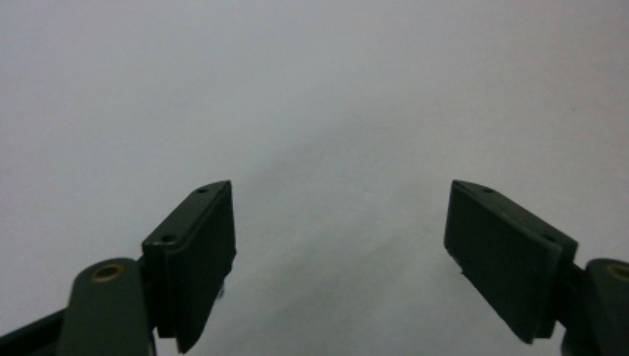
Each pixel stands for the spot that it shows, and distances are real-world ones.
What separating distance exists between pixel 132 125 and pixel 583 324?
20.4 centimetres

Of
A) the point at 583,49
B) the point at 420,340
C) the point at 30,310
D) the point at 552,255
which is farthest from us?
the point at 583,49

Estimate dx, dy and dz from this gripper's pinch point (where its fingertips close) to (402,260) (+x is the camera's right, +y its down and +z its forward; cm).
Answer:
(2.5, 2.5, 1.3)

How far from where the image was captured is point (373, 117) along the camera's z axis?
0.162 metres

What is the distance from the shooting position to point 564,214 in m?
0.127

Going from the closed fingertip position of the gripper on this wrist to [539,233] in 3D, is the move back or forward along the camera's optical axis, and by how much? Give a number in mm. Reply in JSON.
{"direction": "back", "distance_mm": 45}

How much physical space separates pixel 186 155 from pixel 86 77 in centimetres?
10.6

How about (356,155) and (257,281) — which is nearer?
(257,281)

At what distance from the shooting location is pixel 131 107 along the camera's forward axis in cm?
18.8

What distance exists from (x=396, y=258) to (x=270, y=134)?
86mm

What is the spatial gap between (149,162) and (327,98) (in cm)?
9.9

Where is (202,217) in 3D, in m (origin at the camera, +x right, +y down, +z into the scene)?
(-0.027, 0.009, 0.077)

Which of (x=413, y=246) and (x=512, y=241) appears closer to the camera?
(x=512, y=241)

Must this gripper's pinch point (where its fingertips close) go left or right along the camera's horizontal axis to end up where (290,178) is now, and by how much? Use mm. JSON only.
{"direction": "left", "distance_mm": 21}

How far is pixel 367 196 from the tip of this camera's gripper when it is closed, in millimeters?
31

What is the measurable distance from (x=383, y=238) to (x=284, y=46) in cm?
13.2

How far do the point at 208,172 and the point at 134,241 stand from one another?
0.147 feet

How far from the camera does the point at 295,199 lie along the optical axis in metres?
0.145

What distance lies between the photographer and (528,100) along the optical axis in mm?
156

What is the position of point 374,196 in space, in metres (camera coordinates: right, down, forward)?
(0.026, 0.008, 0.141)

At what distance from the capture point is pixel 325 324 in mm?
119

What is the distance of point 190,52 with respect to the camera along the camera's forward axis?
0.206 m

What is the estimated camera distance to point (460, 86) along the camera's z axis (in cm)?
16.5

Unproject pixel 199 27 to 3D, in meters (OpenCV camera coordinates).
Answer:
(-0.079, -0.103, 0.219)

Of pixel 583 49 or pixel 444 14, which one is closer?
pixel 583 49

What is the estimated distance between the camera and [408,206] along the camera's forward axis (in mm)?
137

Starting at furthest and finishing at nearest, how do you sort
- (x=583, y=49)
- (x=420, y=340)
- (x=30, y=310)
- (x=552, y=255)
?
(x=583, y=49)
(x=30, y=310)
(x=420, y=340)
(x=552, y=255)
